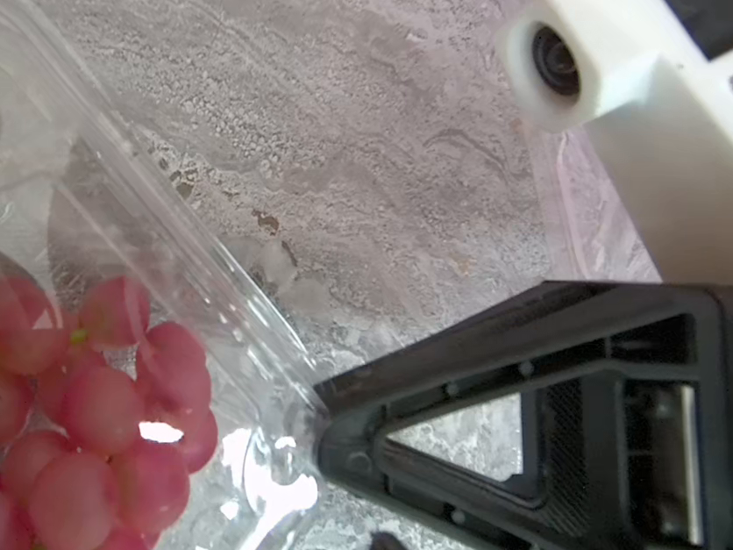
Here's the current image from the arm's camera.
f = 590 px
**Question:** Is the point at <239, 79> less than 0.3 m from the camera?
**Answer:** yes

**Question:** Between the point at <239, 79> and the point at <479, 296>, how far is it?
**Answer:** 0.141 m

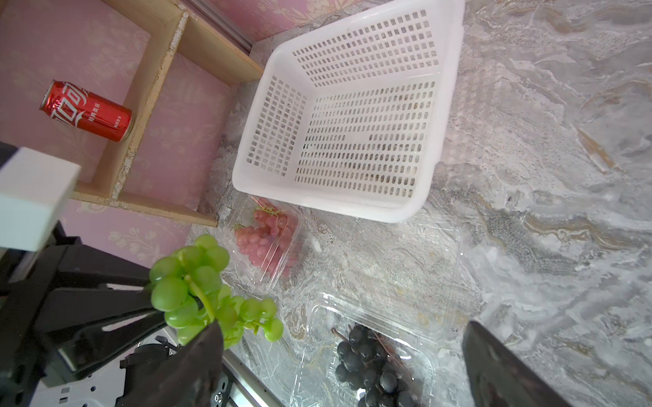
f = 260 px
**Question:** Is the point at <539, 192> less than 0.5 m from the camera?
**Answer:** yes

**Question:** Between the point at <624, 50> and the pink-red grapes at <263, 239>, how far is it?
**Answer:** 0.510 m

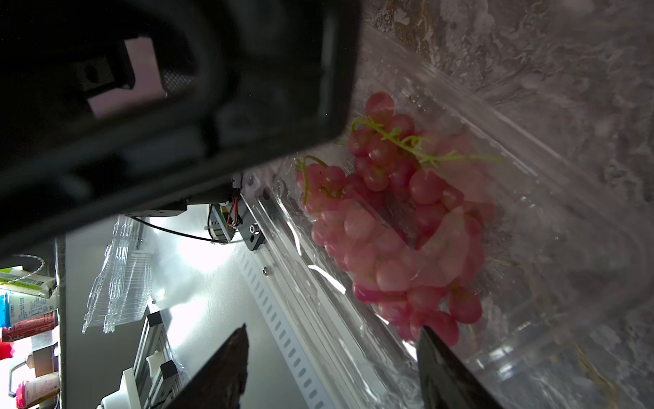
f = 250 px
**Question:** Is the point at <161, 258> less than 0.2 m from the camera?
**Answer:** no

**Question:** Between the point at <184, 341> and the point at <290, 384>, how far is it?
**Answer:** 0.346 m

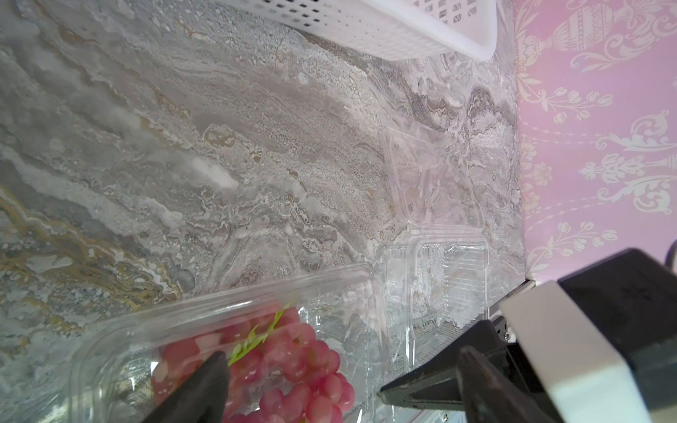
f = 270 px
**Question:** Is the red grapes at <297, 371> less than 0.3 m from the camera?
**Answer:** yes

**Question:** Between the red grapes at <297, 371> and the point at <167, 235>, how far is it?
**Answer:** 0.122 m

